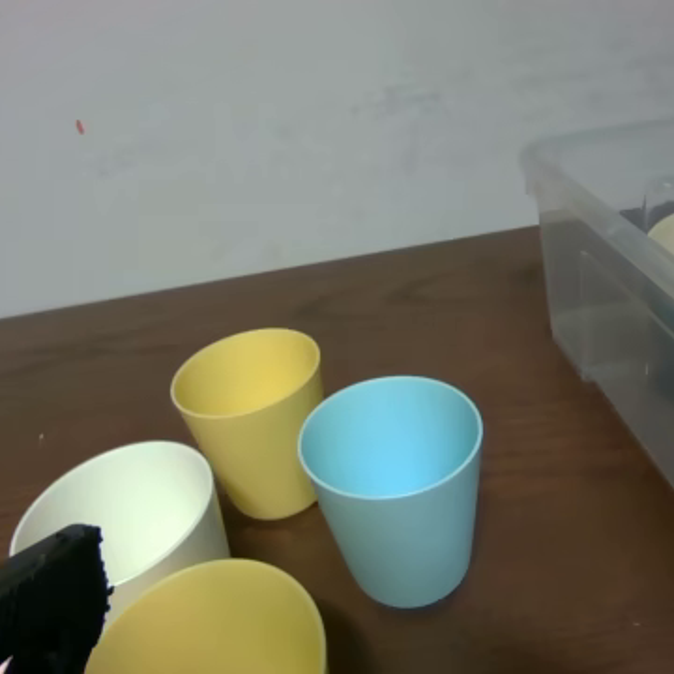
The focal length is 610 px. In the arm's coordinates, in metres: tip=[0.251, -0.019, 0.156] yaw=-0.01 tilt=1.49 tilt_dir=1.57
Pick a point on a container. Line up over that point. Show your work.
Container: pixel (659, 321)
Where the gripper would land: below the image
Gap right in the image ≈ 0.112 m
Gap up in the image ≈ 0.163 m
Image right, in the arm's axes = (cos(yaw), sin(yaw)) = (cos(-0.01), sin(-0.01)) = (1.000, -0.010)
Image up, in the arm's axes = (-sin(yaw), cos(yaw)) = (0.010, 1.000)
Move = gap right × image right + gap up × image up = 0.112 × (1.000, -0.010) + 0.163 × (0.010, 1.000) = (0.114, 0.162) m
Target = tip + move = (0.251, -0.019) + (0.114, 0.162) = (0.365, 0.143) m
Distance to move = √(0.114² + 0.162²) = 0.198 m
Lined up already (within 0.02 m)? 0.198 ≥ 0.02, so no
